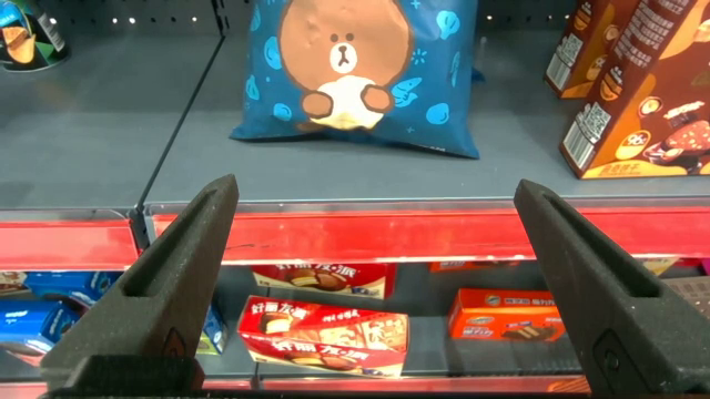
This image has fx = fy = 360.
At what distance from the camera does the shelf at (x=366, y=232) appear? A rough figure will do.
approximately 275 millimetres
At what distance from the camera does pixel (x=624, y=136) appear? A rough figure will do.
approximately 249 millimetres
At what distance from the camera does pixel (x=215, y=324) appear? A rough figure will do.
approximately 581 millimetres
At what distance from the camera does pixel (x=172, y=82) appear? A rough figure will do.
approximately 365 millimetres
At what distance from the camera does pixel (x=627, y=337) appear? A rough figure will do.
approximately 73 millimetres
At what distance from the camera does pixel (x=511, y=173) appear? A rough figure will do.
approximately 285 millimetres
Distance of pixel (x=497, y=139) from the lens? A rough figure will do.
approximately 313 millimetres
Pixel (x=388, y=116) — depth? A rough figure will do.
approximately 266 millimetres
